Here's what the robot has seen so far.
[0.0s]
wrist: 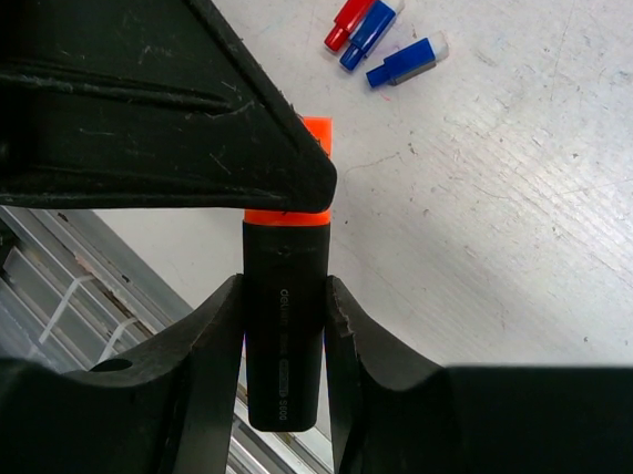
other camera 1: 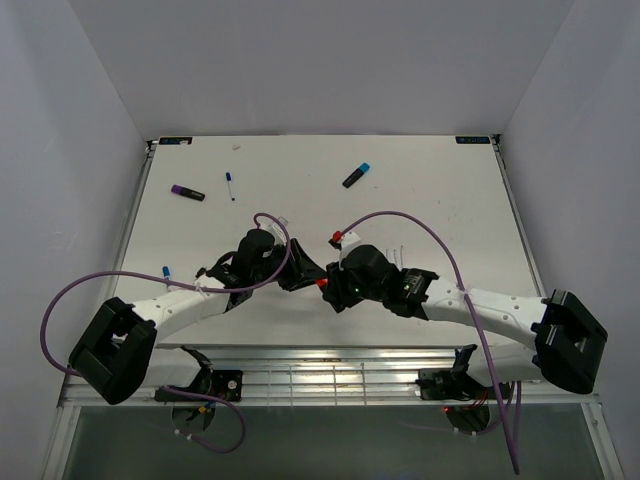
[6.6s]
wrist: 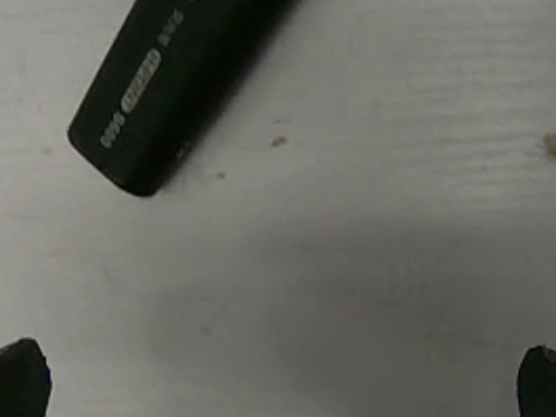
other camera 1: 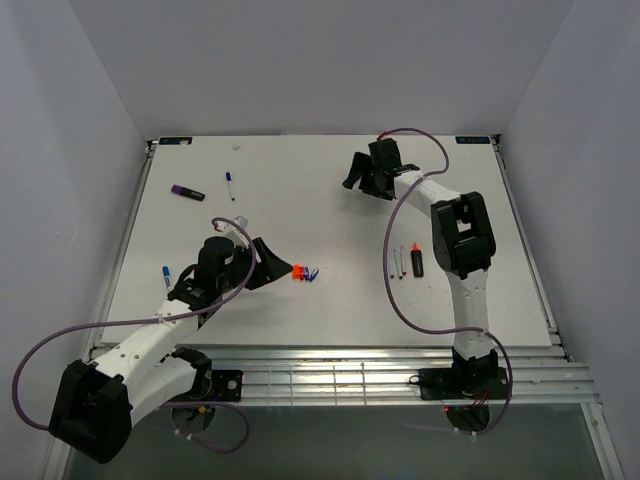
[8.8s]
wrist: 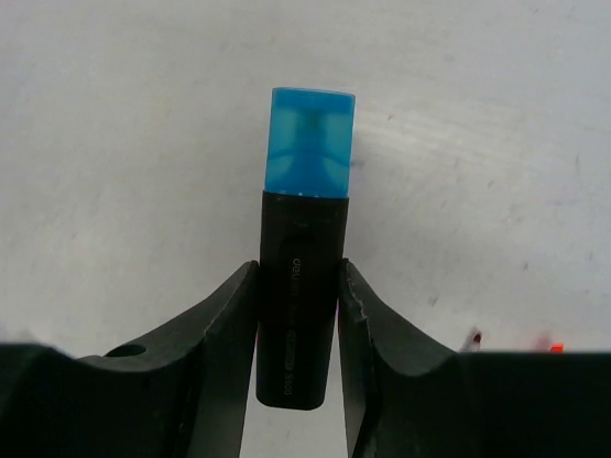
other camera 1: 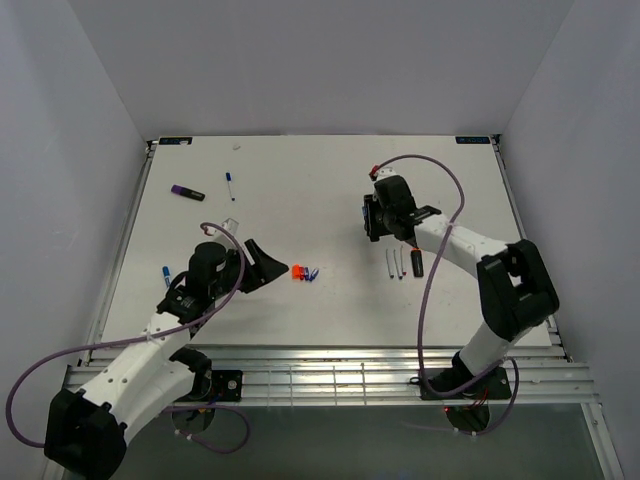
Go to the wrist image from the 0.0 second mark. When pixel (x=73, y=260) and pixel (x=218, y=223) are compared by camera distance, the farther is pixel (x=73, y=260).
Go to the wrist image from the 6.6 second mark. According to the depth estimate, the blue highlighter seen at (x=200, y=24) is 0.161 metres from the camera.
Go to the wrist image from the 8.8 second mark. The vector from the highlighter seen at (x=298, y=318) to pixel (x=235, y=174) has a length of 0.104 metres.
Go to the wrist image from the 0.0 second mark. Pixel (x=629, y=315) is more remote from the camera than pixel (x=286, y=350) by 0.064 metres.
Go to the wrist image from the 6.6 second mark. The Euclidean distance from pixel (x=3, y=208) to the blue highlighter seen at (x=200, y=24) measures 0.074 metres.
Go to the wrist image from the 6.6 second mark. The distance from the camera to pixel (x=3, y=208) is 0.201 metres.
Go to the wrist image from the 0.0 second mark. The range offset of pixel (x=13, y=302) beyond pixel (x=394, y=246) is 0.088 metres.
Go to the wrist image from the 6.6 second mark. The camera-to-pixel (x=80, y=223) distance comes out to 0.193 metres.
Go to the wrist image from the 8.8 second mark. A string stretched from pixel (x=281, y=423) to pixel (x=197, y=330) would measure 0.169 metres.
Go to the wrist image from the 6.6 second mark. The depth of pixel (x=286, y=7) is 0.168 metres.
